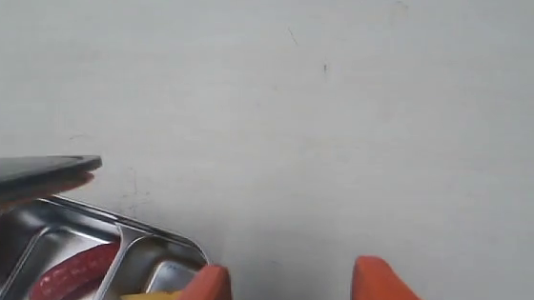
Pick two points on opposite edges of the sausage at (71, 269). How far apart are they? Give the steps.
Actual size ~ 2.7 cm
Endpoints: (66, 260), (81, 286)
Size in pixels = sqrt((81 - 66)**2 + (286 - 260)**2) = 30 px
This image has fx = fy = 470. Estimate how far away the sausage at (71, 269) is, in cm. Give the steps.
Depth = focal length * actual size / size in pixels = 470 * 2.7 / 30 = 42.3 cm
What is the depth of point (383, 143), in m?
0.469
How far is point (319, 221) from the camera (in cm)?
44.0
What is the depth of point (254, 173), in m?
0.472
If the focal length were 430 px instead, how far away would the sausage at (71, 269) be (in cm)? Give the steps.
Depth = focal length * actual size / size in pixels = 430 * 2.7 / 30 = 38.7 cm
